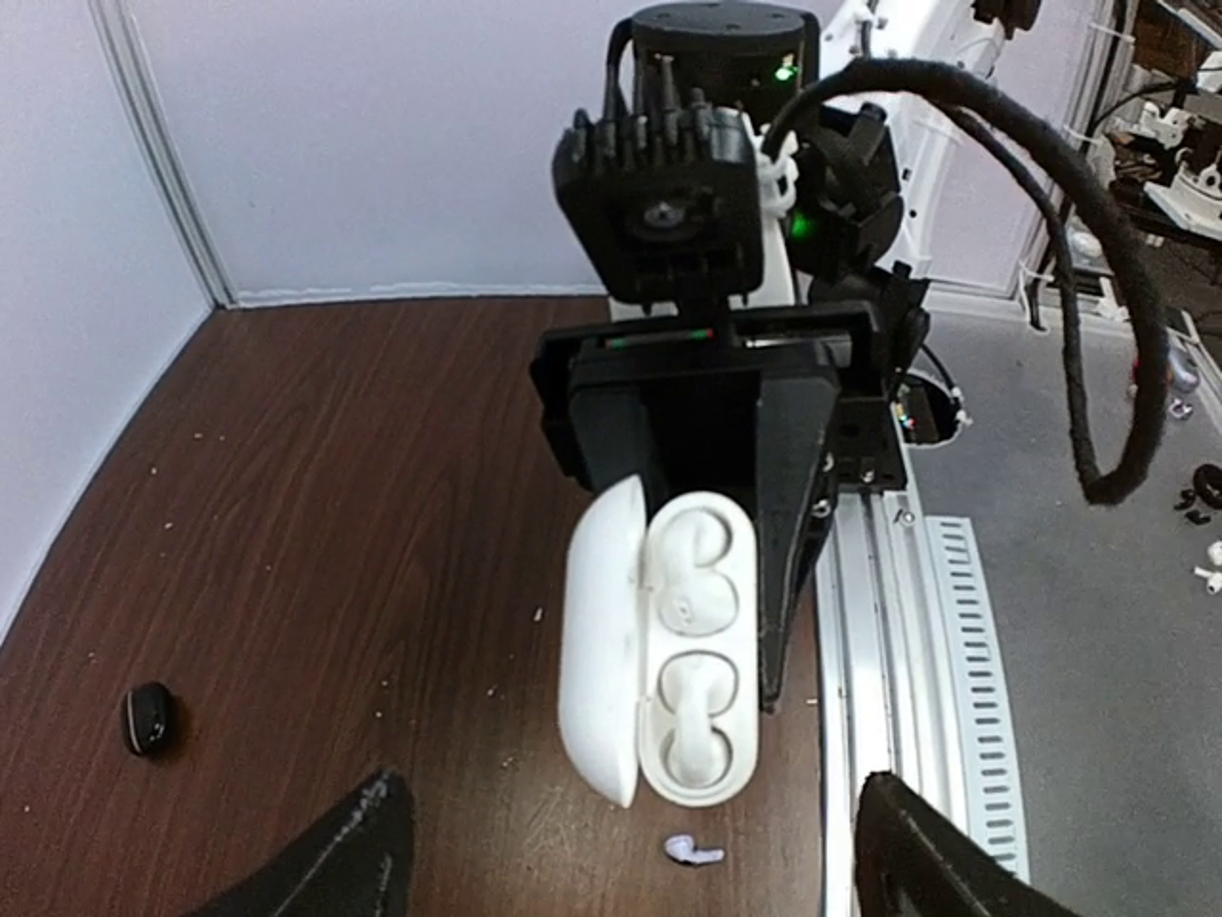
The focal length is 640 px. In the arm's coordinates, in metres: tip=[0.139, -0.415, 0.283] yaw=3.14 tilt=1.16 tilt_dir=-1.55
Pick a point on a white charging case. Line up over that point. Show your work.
White charging case: at (659, 702)
Spot straight below the gripper: (660, 912)
Error right in the picture ≈ 0.004 m
Error up in the picture ≈ 0.026 m
Picture right, in the arm's axes = (cos(yaw), sin(yaw)) = (cos(3.14), sin(3.14)) = (-1.000, 0.002)
Picture up, in the arm's axes = (-sin(yaw), cos(yaw)) = (-0.002, -1.000)
Move = error right · picture right + error up · picture up = 0.004 · (-1.000, 0.002) + 0.026 · (-0.002, -1.000) = (-0.004, -0.026) m
Target = tip + move = (0.139, -0.415) + (-0.004, -0.026) = (0.135, -0.441) m
Length of the move = √((-0.004)² + (-0.026)²) = 0.026 m
Lined up before moving (within 0.02 m)? 0.026 ≥ 0.02, so no
